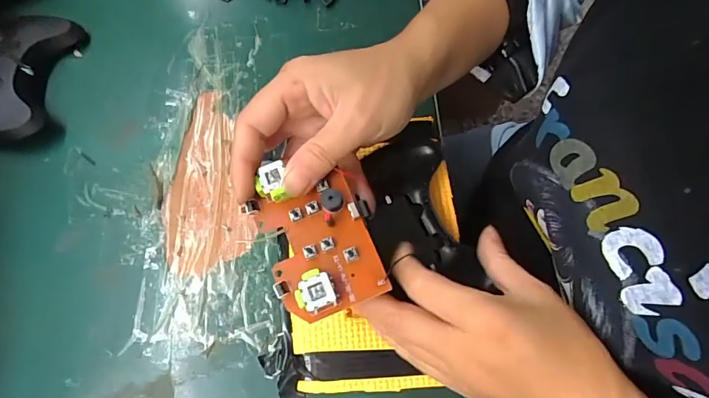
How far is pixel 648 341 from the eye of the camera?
0.677ft

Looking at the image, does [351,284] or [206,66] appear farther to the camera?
[206,66]

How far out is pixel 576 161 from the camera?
0.754ft

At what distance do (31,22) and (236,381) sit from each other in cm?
34.7

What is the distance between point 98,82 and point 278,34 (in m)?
0.161

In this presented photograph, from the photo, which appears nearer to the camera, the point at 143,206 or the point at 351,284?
the point at 351,284

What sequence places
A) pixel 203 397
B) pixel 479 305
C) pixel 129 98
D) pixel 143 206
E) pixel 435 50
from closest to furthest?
pixel 479 305 → pixel 435 50 → pixel 203 397 → pixel 143 206 → pixel 129 98

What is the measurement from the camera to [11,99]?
1.093 feet

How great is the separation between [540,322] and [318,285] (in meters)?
0.114

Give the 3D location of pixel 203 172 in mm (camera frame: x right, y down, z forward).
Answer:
(-121, -21, 341)

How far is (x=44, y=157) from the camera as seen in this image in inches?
13.27

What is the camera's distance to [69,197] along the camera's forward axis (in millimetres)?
328

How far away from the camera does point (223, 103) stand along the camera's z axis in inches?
14.22

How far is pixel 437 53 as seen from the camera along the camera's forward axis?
25.7 cm

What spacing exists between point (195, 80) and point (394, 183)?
0.656ft

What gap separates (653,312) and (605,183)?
0.214ft

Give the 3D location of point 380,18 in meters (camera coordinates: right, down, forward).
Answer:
(0.024, -0.167, 0.395)

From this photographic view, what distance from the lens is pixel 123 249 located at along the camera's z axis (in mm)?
317

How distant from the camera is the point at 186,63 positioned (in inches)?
14.70

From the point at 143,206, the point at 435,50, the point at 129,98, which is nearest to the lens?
the point at 435,50

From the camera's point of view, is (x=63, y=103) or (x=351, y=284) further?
(x=63, y=103)

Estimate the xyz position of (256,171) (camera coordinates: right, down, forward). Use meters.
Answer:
(-0.054, -0.015, 0.235)

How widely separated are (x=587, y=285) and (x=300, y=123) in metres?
0.188
